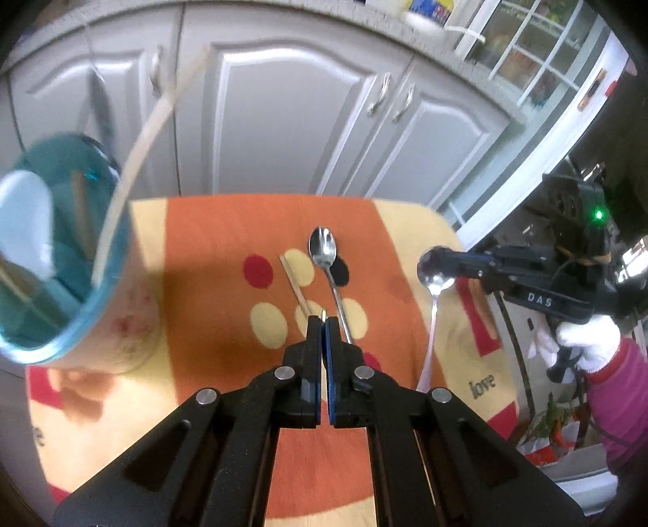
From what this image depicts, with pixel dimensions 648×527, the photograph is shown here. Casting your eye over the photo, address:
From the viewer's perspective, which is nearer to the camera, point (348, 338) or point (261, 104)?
point (348, 338)

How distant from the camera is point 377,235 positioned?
1.007 feet

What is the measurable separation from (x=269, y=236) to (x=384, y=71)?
42.6cm

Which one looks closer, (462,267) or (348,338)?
(462,267)

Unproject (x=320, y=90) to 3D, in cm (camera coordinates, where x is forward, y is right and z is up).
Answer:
(40.9, 0.1, 34.6)

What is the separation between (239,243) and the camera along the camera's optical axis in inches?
9.43

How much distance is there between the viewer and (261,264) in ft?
0.773

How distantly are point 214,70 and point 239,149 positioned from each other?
19.8 cm

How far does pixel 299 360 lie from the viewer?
0.301 ft

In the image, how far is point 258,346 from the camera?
19.5 centimetres

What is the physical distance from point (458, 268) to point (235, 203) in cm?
23.7

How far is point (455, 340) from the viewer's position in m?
0.261

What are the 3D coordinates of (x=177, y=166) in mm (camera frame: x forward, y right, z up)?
(478, -329, 228)

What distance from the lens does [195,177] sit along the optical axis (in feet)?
1.703

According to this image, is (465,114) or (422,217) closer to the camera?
(422,217)

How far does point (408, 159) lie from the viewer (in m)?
0.631

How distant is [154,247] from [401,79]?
1.782 ft

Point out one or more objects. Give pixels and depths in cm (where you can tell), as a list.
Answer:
- spoon (430,272): 20.6 cm
- cup (61,264)
- wooden chopstick (295,284): 23.5 cm
